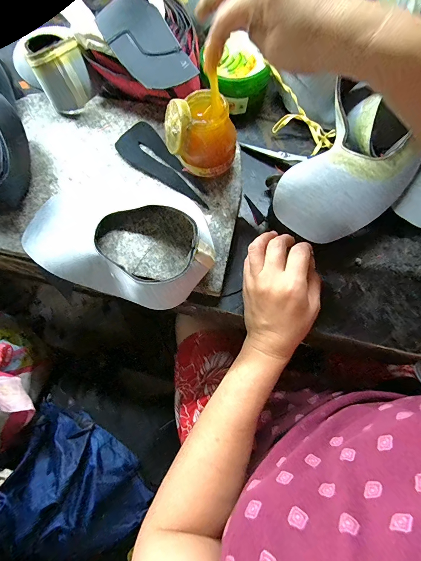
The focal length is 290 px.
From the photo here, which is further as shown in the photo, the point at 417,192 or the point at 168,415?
the point at 168,415

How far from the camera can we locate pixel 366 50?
21.0 centimetres

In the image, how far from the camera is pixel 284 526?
0.198 m

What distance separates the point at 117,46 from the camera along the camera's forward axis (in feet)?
1.243

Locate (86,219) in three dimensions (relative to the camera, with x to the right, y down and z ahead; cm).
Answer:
(-15.8, -7.8, 36.6)

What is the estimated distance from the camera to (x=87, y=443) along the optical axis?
40.3 centimetres

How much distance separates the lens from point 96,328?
1.115 m

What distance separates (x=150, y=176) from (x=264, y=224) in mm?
170

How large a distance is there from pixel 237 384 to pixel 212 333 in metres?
0.232

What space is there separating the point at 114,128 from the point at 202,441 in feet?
1.430

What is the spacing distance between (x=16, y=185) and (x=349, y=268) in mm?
439

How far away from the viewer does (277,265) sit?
0.300 meters

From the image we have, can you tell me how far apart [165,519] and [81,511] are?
0.194 meters

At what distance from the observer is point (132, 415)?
0.487m

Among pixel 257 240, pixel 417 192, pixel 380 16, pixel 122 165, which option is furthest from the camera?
pixel 122 165

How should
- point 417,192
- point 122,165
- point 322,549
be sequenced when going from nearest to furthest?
point 322,549, point 417,192, point 122,165

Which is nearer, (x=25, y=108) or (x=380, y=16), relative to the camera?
(x=380, y=16)

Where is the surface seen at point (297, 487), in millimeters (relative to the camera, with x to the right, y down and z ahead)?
(71, 169, 232)

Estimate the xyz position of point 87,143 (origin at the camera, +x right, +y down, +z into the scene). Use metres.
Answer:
(-0.180, -0.200, 0.423)

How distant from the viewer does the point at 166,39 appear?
1.271 feet

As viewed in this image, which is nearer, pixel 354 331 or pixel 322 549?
pixel 322 549

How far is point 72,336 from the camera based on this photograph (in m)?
1.108

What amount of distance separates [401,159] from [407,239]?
107mm
